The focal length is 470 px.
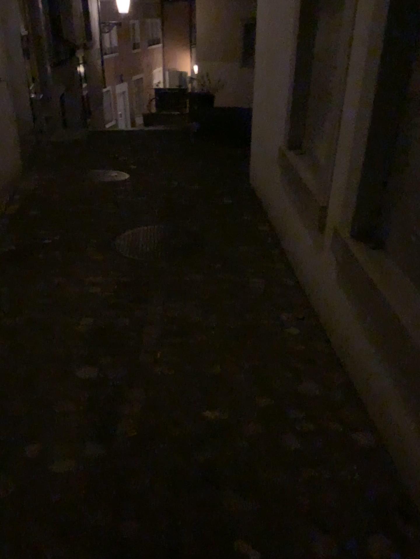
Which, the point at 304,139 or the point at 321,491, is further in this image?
the point at 304,139

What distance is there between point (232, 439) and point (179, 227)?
2435 millimetres

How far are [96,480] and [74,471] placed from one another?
9cm

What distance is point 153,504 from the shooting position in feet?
4.93

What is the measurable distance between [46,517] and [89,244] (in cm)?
234

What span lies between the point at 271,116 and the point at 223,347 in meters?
2.24

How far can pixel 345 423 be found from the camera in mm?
1824

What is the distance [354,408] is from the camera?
1896 mm

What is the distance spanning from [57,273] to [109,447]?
5.35 ft

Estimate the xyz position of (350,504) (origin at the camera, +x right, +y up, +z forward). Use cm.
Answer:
(45, -74, 149)

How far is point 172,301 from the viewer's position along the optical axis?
9.07ft

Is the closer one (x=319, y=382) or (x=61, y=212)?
(x=319, y=382)

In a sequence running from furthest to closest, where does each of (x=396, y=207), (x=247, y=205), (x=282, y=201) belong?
(x=247, y=205)
(x=282, y=201)
(x=396, y=207)

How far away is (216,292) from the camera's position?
112 inches

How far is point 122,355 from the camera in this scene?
2254mm

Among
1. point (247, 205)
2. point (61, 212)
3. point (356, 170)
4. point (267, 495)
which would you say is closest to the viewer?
point (267, 495)

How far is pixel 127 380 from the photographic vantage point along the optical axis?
2086mm

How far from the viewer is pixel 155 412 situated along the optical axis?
6.21 ft

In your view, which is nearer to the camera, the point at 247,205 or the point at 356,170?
the point at 356,170

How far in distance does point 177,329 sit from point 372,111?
1.40m

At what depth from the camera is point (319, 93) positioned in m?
2.76

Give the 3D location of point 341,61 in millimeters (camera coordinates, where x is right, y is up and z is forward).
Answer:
(615, 990, 2172)

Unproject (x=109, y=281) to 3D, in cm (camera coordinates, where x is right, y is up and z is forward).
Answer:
(-64, -5, 297)
